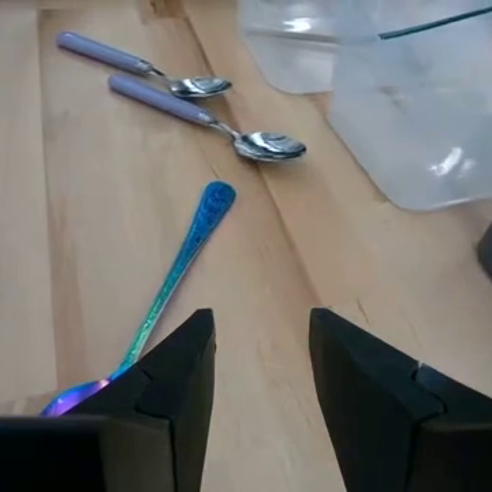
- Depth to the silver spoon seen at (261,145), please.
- 0.298 meters.
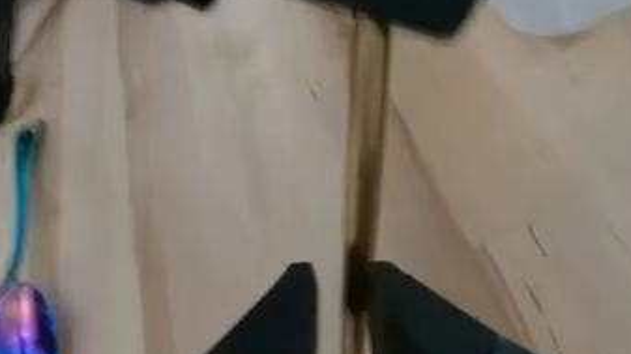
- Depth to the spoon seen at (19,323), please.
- 0.274 meters.
